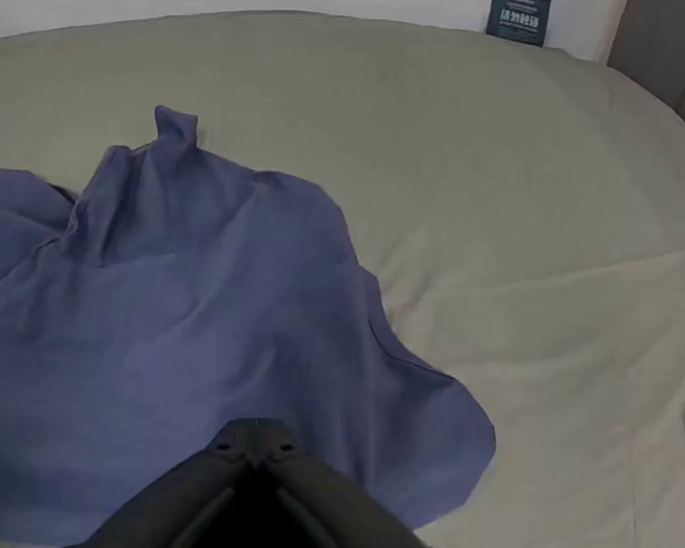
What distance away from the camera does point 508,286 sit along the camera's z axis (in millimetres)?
360

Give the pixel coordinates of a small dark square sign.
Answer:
(518, 16)

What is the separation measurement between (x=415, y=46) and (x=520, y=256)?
557 mm

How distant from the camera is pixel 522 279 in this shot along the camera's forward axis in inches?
14.49

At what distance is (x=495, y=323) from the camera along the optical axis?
335 mm

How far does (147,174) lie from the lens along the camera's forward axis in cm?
34.7

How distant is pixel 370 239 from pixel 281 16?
2.399 ft

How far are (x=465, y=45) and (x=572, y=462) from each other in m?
0.835

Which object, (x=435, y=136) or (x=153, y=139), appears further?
(x=435, y=136)

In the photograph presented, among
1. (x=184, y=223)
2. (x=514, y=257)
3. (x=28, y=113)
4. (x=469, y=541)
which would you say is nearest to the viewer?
(x=469, y=541)

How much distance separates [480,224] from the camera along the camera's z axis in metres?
0.404

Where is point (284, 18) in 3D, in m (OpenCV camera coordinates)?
(-0.110, -0.579, 0.796)

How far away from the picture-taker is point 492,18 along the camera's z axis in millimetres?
906

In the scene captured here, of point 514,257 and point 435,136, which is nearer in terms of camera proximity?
point 514,257

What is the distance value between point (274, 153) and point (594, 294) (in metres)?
0.372

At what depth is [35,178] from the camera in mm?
341

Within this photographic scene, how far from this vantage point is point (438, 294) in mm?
345

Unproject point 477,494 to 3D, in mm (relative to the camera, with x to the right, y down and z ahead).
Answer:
(100, 152, 251)
